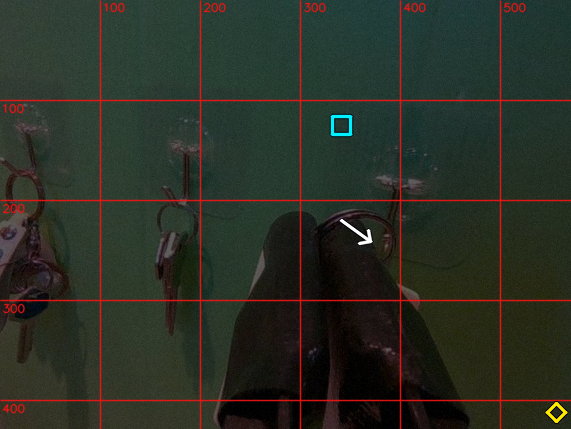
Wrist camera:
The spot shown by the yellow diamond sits 14.1cm from the camera.
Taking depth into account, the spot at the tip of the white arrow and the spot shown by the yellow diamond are 12.2cm apart.
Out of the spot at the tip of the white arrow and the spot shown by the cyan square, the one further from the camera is the spot shown by the cyan square.
